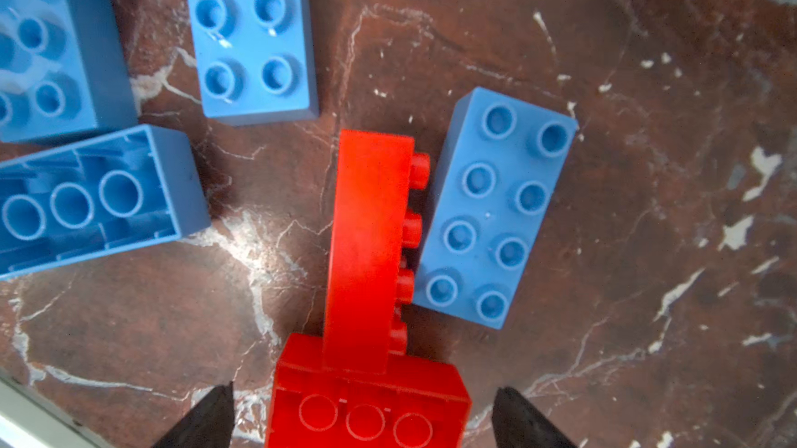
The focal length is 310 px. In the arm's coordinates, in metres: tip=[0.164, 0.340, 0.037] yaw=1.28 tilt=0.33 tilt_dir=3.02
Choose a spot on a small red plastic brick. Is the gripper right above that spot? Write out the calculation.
Small red plastic brick: at (377, 423)
Spot straight below the gripper: (356, 386)
Offset right in the picture ≈ 0.007 m
Offset up in the picture ≈ -0.017 m
Picture right, in the arm's axes = (cos(yaw), sin(yaw)) = (cos(1.28), sin(1.28)) = (0.287, 0.958)
Picture up, in the arm's axes = (-sin(yaw), cos(yaw)) = (-0.958, 0.287)
Move = offset right * picture right + offset up * picture up = 0.007 * (0.287, 0.958) + (-0.017) * (-0.958, 0.287) = (0.018, 0.002) m
New position = tip + move = (0.164, 0.340) + (0.018, 0.002) = (0.182, 0.342) m
Length of the move = sqrt(0.018^2 + 0.002^2) = 0.018 m
Lined up (within 0.02 m)? 0.018 < 0.02, so yes
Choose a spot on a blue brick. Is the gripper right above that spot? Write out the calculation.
Blue brick: at (508, 138)
Spot straight below the gripper: (356, 386)
Offset right in the picture ≈ 0.045 m
Offset up in the picture ≈ 0.074 m
Picture right, in the arm's axes = (cos(yaw), sin(yaw)) = (cos(1.28), sin(1.28)) = (0.287, 0.958)
Picture up, in the arm's axes = (-sin(yaw), cos(yaw)) = (-0.958, 0.287)
Move = offset right * picture right + offset up * picture up = 0.045 * (0.287, 0.958) + 0.074 * (-0.958, 0.287) = (-0.058, 0.064) m
New position = tip + move = (0.164, 0.340) + (-0.058, 0.064) = (0.106, 0.404) m
Length of the move = sqrt((-0.058)^2 + 0.064^2) = 0.086 m
Lined up (within 0.02 m)? 0.086 >= 0.02, so no
